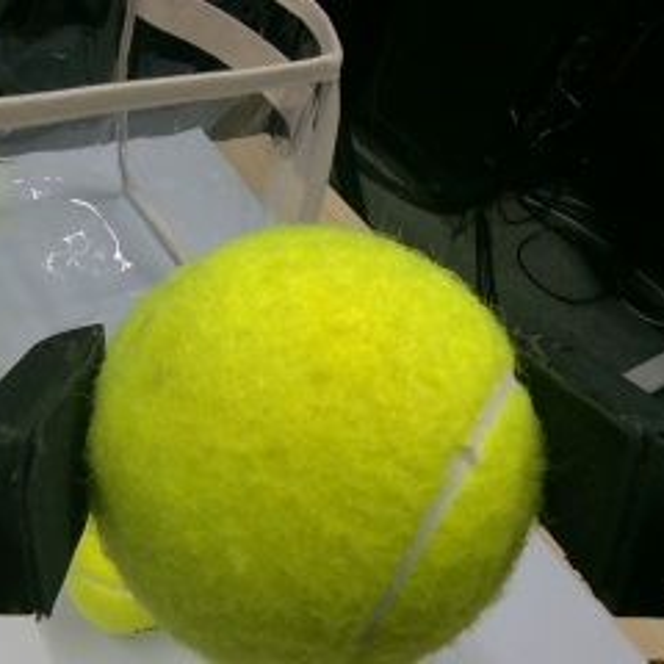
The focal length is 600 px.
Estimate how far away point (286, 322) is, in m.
0.07
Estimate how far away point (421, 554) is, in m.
0.07
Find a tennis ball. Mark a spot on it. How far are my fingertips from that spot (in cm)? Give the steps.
Where the fingertips would meet: pixel (298, 366), depth ~ 11.2 cm
Tennis ball: pixel (314, 432), depth ~ 6.8 cm
Ahead = object depth - fingertip depth = 6.8 - 11.2 = -4.4 cm
Right of the fingertips ~ -0.2 cm
Down from the fingertips ~ 0.5 cm
Distance = sqrt(ahead**2 + right**2 + down**2) = sqrt((-4.4)**2 + (-0.2)**2 + 0.5**2) = 4.4 cm
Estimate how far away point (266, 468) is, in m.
0.07
